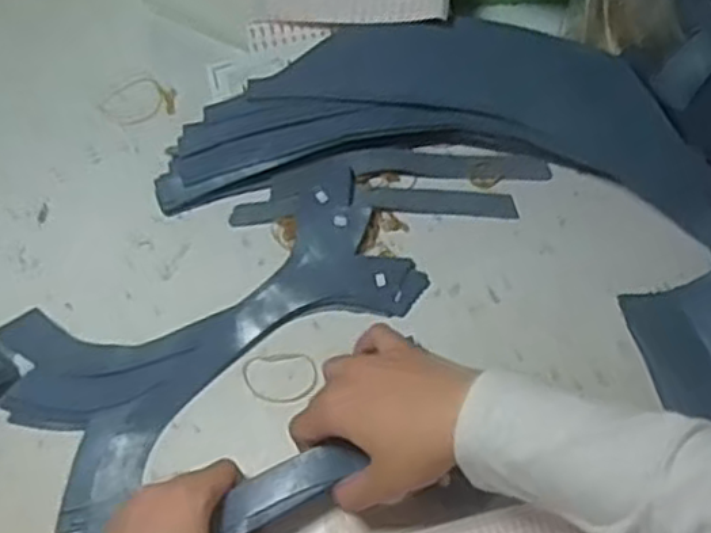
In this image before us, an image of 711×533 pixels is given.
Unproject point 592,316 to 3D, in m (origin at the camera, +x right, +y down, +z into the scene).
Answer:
(0.148, 0.031, 0.544)

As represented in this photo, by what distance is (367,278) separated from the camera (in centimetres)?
55.8

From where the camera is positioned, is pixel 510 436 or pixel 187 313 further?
pixel 187 313

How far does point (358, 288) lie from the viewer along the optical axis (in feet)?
1.831

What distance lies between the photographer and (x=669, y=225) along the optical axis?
560mm

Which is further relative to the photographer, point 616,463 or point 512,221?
point 512,221

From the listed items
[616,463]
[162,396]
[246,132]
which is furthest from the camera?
[246,132]

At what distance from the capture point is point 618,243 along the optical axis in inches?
22.29

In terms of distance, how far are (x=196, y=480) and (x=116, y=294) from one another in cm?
16.8

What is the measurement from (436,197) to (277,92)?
127mm

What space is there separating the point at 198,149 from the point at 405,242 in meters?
0.151

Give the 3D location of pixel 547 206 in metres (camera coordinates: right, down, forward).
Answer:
(0.128, -0.040, 0.587)

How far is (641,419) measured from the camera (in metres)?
0.368

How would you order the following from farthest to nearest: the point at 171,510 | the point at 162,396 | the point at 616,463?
the point at 162,396, the point at 171,510, the point at 616,463

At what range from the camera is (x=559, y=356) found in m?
0.537

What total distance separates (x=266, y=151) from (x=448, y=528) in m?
0.270

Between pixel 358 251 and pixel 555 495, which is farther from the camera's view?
pixel 358 251

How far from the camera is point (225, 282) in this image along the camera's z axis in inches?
22.87

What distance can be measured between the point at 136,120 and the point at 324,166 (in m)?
0.145

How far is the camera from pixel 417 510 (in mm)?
500

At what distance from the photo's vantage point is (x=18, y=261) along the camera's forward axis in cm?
59.9

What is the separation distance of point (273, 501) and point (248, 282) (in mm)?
155

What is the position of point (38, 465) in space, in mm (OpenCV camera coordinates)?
(-185, 117, 531)
